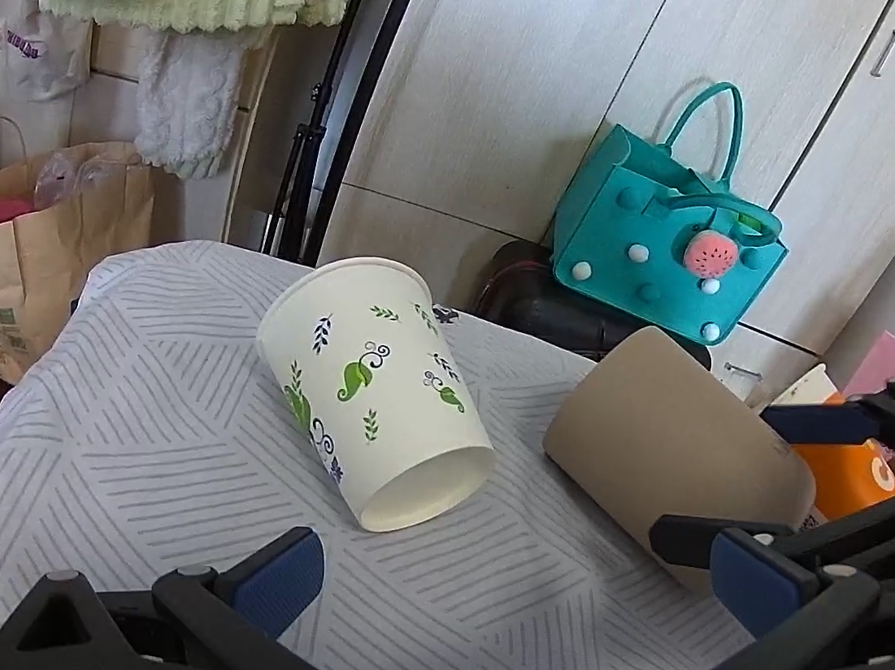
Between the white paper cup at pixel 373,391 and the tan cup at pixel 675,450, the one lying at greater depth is the tan cup.
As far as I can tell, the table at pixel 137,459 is 18.3 cm from the camera.
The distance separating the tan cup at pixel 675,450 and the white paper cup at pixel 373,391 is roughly 11.8 cm.
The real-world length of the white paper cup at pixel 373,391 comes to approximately 10.1 cm.
